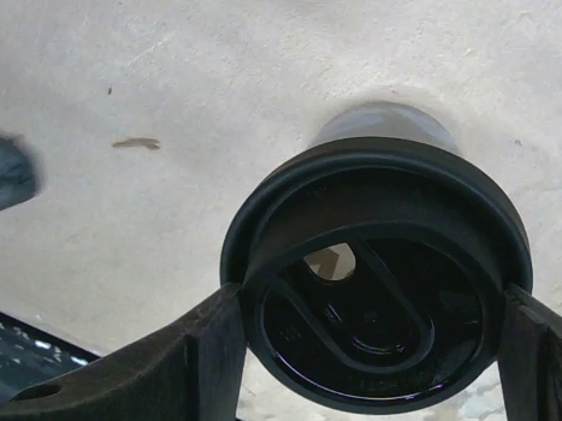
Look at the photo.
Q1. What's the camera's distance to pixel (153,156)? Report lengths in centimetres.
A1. Depth: 24.9 cm.

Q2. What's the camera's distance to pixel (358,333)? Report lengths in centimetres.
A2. Depth: 14.4 cm.

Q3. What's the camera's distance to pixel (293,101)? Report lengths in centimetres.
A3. Depth: 22.5 cm.

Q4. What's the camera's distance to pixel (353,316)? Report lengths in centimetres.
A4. Depth: 14.2 cm.

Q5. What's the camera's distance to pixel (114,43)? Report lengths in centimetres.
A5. Depth: 22.9 cm.

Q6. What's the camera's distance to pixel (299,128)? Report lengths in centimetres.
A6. Depth: 23.0 cm.

